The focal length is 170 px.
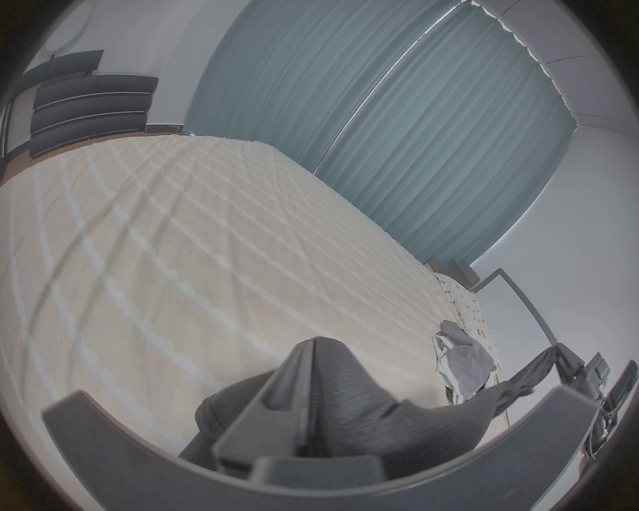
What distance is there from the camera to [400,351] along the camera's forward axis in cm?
36.8

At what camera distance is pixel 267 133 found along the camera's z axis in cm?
130.0

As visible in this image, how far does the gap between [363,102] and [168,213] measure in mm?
1451

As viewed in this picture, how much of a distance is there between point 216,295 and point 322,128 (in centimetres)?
144.8

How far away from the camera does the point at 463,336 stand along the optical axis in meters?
0.443

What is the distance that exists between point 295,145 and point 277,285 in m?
1.405

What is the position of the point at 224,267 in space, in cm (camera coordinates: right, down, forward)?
(-15.6, 2.0, 26.3)

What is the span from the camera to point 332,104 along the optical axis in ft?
3.518

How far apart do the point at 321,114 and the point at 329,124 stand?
106 millimetres

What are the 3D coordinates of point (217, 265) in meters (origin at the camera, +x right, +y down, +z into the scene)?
(-0.165, 0.017, 0.257)

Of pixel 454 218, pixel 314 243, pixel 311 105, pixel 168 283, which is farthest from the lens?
pixel 454 218

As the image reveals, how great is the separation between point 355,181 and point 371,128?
441 mm

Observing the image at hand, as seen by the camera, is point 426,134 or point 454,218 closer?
point 426,134

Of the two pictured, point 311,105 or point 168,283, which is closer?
point 168,283

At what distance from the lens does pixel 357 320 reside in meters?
0.363

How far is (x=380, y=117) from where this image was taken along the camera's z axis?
104.4cm

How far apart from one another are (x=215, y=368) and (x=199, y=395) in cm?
3.7

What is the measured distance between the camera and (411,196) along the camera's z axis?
127.3 cm

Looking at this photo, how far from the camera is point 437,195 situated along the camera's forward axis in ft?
3.959

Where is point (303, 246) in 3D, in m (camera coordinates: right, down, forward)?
(-0.040, -0.024, 0.439)

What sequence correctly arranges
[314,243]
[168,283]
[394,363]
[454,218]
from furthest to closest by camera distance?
[454,218]
[314,243]
[394,363]
[168,283]

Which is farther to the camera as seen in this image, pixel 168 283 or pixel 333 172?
pixel 333 172

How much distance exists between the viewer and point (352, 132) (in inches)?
45.42
